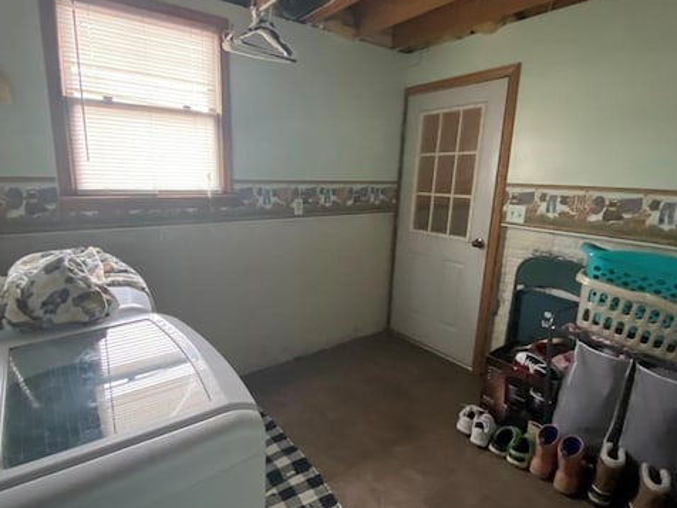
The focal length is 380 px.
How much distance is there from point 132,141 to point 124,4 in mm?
659

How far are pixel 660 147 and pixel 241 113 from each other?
2.23m

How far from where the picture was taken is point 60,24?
5.47 feet

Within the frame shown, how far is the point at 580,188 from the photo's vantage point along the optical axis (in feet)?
7.51

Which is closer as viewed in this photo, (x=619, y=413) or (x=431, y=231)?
(x=619, y=413)

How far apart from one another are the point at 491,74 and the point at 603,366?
185 cm

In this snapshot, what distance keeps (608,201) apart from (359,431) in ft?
6.12

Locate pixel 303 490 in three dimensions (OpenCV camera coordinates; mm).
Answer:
(-168, 1076, 1719)

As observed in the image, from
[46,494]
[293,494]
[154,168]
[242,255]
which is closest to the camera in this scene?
[46,494]

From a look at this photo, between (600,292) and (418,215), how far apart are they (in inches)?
59.4

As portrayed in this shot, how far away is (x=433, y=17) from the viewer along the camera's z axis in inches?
100

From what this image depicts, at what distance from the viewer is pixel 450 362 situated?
118 inches

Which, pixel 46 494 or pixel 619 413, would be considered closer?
pixel 46 494

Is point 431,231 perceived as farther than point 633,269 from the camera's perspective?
Yes

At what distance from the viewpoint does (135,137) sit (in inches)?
77.0

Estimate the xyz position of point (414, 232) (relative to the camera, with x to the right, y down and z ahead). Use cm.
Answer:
(61, -18, 319)

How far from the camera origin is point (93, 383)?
874 mm

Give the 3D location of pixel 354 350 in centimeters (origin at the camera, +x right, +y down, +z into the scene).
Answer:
(11, 79, 310)

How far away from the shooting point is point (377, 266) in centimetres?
330

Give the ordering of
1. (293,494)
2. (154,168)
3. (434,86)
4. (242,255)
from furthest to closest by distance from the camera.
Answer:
(434,86)
(242,255)
(154,168)
(293,494)

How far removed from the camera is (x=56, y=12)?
5.37 feet

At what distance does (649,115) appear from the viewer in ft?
6.70

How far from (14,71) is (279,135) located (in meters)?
1.38
